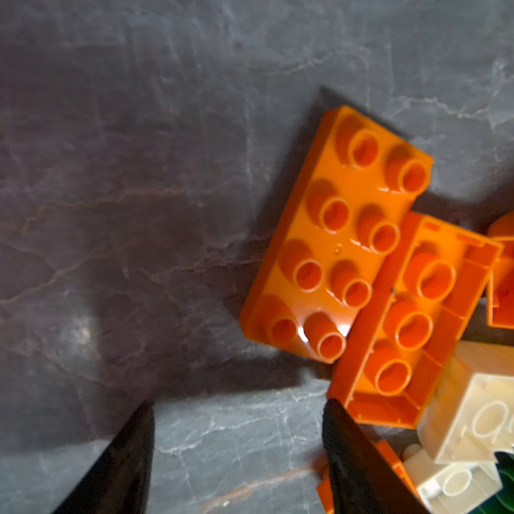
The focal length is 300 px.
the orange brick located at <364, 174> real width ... 1.3 inches
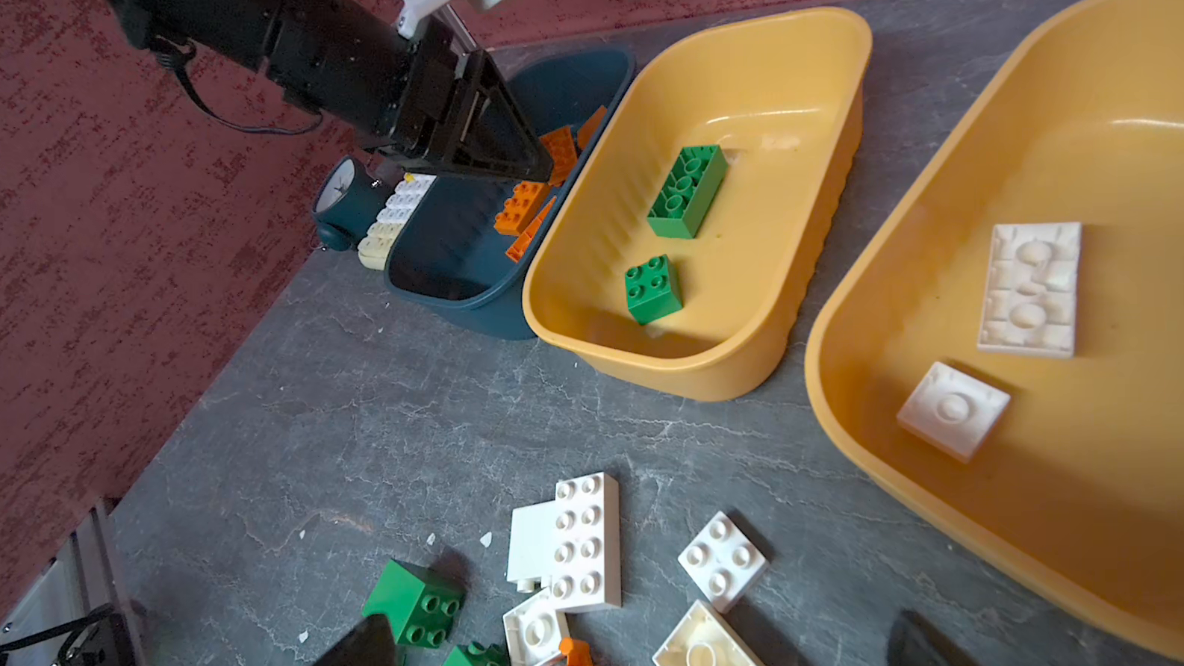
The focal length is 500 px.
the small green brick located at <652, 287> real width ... 1.3 inches
